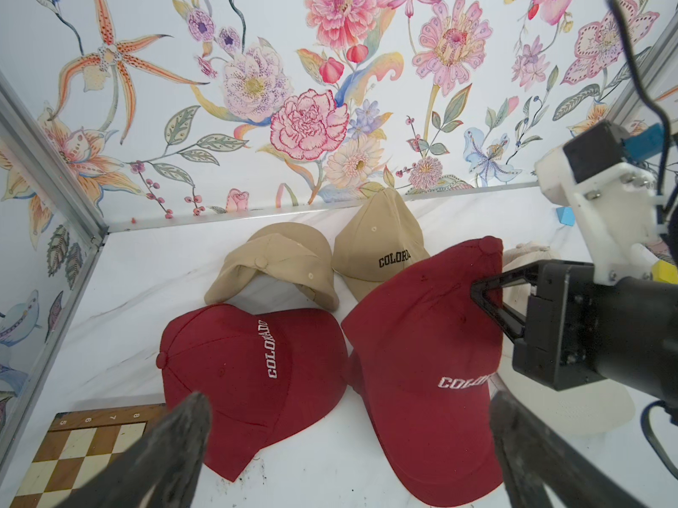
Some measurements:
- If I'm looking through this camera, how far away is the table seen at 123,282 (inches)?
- 19.4 in
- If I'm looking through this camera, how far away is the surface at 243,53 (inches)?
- 17.8 in
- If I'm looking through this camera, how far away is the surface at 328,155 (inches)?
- 23.9 in
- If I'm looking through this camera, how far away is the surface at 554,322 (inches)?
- 5.9 in
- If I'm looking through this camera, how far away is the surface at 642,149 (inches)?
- 5.9 in
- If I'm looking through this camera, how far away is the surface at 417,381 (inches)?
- 11.0 in
